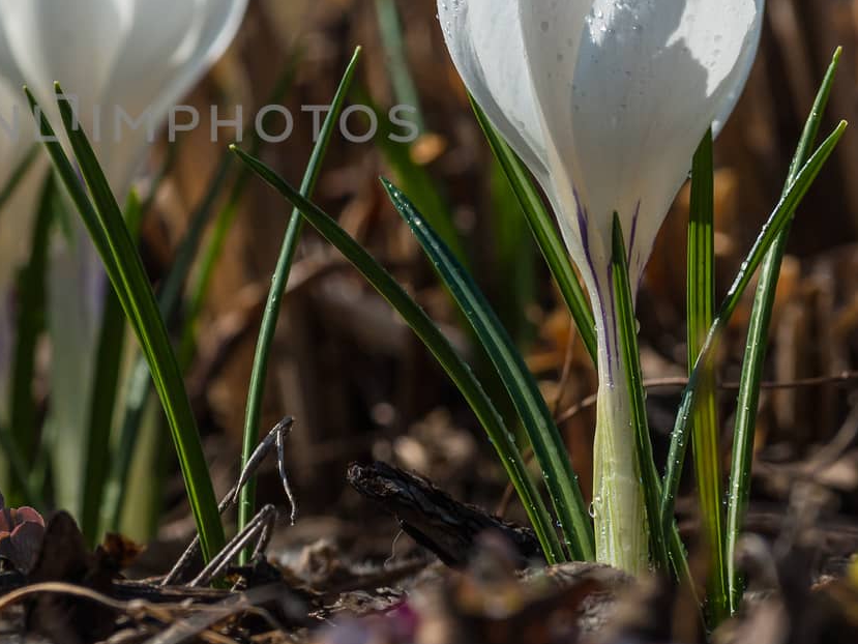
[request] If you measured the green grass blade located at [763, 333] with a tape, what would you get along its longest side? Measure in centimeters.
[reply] About 8.3cm.
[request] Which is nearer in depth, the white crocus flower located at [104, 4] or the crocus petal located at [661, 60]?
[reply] The crocus petal, it seems.
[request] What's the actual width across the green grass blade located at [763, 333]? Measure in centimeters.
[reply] 0.3cm wide.
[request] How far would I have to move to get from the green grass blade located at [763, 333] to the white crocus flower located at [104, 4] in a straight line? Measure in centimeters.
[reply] About 13.1cm apart.
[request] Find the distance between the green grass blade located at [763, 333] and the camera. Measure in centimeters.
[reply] Its depth is about 34.0cm.
